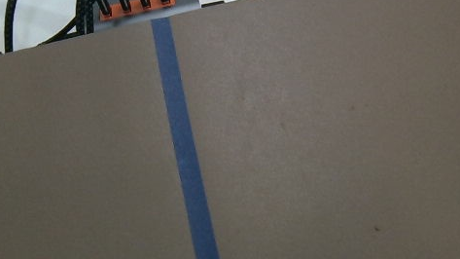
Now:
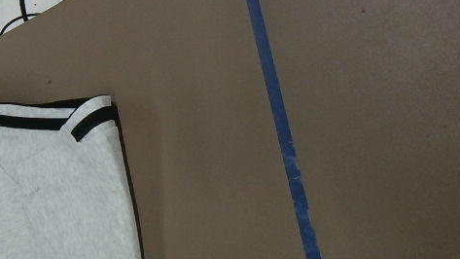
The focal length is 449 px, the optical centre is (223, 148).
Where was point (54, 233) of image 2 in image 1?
out of view
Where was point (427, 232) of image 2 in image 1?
out of view
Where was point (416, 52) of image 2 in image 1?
out of view
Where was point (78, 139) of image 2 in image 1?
out of view
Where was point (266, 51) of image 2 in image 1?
out of view
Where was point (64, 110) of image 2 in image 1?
out of view
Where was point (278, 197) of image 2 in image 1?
out of view
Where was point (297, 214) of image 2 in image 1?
out of view
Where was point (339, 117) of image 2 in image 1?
out of view
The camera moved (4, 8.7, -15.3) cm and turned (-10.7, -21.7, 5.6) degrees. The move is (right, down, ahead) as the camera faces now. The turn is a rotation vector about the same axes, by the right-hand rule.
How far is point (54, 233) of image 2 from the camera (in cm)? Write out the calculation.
In image 1: out of view, so can't triangulate
Depth by eye ≈ 39.5 cm
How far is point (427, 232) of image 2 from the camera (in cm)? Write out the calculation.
In image 1: out of view, so can't triangulate
Depth by eye ≈ 27.6 cm
